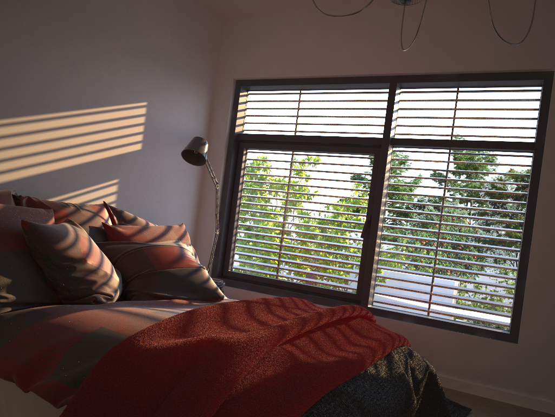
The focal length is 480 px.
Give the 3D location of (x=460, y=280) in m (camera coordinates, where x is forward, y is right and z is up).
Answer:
(3.68, 1.41, -0.55)

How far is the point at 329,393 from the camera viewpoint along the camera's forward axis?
164cm

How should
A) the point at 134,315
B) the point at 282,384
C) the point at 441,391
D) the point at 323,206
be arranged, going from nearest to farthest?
the point at 282,384
the point at 134,315
the point at 441,391
the point at 323,206

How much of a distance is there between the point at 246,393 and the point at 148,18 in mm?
3239

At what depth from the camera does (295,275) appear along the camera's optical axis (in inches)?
169

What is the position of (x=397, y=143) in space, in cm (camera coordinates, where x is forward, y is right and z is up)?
(394, 98, 53)

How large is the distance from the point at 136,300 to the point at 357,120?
2519 millimetres

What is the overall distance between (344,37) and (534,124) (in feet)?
5.43

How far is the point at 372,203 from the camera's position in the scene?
400 cm

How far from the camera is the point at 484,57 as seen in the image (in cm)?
361

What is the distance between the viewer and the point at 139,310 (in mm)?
2143

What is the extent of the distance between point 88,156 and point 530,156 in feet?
10.5

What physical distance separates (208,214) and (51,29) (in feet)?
6.73

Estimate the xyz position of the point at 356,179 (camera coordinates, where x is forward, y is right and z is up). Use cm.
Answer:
(413, 68, 24)

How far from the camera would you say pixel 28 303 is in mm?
2172

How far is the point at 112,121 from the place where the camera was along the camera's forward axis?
11.7ft

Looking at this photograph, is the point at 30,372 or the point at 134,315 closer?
the point at 30,372

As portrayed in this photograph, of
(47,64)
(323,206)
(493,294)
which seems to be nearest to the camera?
(47,64)

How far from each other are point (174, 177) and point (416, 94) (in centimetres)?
216

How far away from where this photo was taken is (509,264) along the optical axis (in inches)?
140

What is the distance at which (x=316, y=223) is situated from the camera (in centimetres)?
426

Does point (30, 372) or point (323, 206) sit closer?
point (30, 372)
